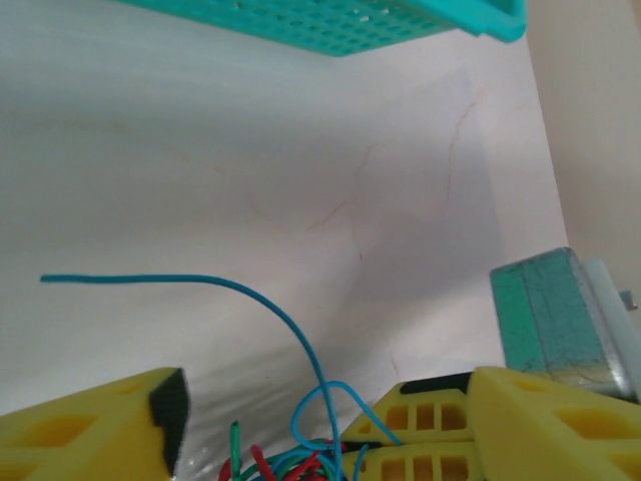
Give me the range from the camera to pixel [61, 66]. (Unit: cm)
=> Pixel [61, 66] sits about 14.8 cm away.
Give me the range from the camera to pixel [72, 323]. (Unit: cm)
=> Pixel [72, 323] sits about 13.9 cm away.
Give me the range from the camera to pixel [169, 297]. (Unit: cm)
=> Pixel [169, 297] sits about 16.4 cm away.
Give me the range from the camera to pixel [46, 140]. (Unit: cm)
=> Pixel [46, 140] sits about 14.1 cm away.
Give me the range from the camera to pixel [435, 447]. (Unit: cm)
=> Pixel [435, 447] sits about 14.4 cm away.
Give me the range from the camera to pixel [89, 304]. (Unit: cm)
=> Pixel [89, 304] sits about 14.4 cm away.
